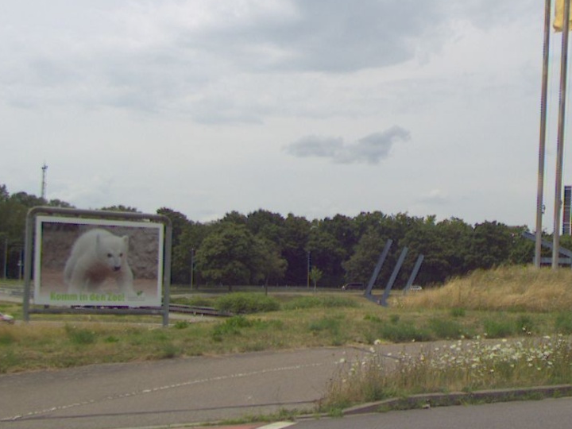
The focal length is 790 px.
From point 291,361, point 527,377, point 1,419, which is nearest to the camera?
point 1,419

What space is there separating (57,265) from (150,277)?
5.54 metres

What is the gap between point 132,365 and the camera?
12.8 metres

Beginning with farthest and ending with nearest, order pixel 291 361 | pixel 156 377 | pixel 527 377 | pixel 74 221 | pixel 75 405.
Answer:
1. pixel 74 221
2. pixel 291 361
3. pixel 156 377
4. pixel 527 377
5. pixel 75 405

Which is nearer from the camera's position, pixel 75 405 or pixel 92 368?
pixel 75 405

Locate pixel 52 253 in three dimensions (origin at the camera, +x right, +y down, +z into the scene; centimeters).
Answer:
(-1366, 222, 4717)

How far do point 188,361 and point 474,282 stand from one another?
24.7 metres

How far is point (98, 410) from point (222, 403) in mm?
1535

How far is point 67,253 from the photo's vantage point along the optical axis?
156 feet

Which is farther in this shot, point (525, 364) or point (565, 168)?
point (565, 168)

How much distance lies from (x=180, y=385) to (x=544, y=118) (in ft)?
108

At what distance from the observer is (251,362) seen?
13.1m

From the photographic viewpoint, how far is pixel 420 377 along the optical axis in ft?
34.2

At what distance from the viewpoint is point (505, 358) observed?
37.8 ft

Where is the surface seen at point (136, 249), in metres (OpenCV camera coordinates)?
(-9.16, 2.08, 49.11)

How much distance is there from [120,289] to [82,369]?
36.8 metres

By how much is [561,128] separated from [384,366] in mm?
28198

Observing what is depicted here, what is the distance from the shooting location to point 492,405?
380 inches

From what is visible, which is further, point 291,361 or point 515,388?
point 291,361

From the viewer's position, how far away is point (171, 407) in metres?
9.95

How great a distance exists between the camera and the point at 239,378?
11836mm

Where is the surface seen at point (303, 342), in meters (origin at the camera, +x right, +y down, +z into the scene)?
(0.34, 2.40, 15.29)

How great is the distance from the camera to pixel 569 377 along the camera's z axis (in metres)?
11.1
